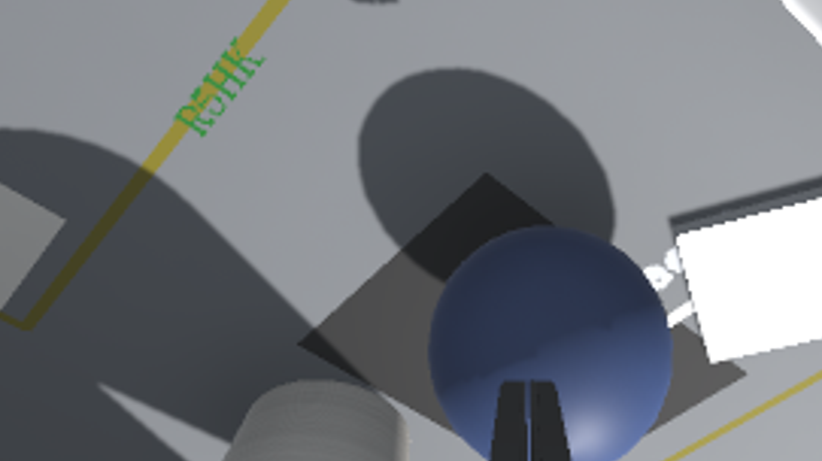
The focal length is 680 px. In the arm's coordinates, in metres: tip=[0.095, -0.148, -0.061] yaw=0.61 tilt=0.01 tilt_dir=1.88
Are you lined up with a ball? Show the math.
Ball: pixel (559, 335)
Spot straight below the gripper: (524, 292)
Gap right in the picture ≈ 0.007 m
Gap up in the picture ≈ -0.004 m
Picture right, in the arm's axes = (cos(yaw), sin(yaw)) = (cos(0.61), sin(0.61)) = (0.820, 0.573)
Picture up, in the arm's axes = (-sin(yaw), cos(yaw)) = (-0.573, 0.820)
Move = gap right · picture right + gap up · picture up = 0.007 · (0.820, 0.573) + (-0.004) · (-0.573, 0.820) = (0.008, 0.001) m
Target = tip + move = (0.095, -0.148) + (0.008, 0.001) = (0.103, -0.147) m
Length of the move = √(0.008² + 0.001²) = 0.008 m
Lined up (within 0.02 m)? 0.008 < 0.02, so yes
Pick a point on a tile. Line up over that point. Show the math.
Tile: pixel (787, 268)
Spot straight below the gripper: (524, 292)
Gap right in the picture ≈ 0.077 m
Gap up in the picture ≈ -0.026 m, ignoring height (the point only appears above the landing spot because of the viewpoint)
Picture right, in the arm's axes = (cos(yaw), sin(yaw)) = (cos(0.61), sin(0.61)) = (0.820, 0.573)
Picture up, in the arm's axes = (-sin(yaw), cos(yaw)) = (-0.573, 0.820)
Move = gap right · picture right + gap up · picture up = 0.077 · (0.820, 0.573) + (-0.026) · (-0.573, 0.820) = (0.078, 0.023) m
Target = tip + move = (0.095, -0.148) + (0.078, 0.023) = (0.173, -0.125) m
Length of the move = √(0.078² + 0.023²) = 0.081 m
Lined up to begin with (within 0.02 m)? 0.081 ≥ 0.02, so no
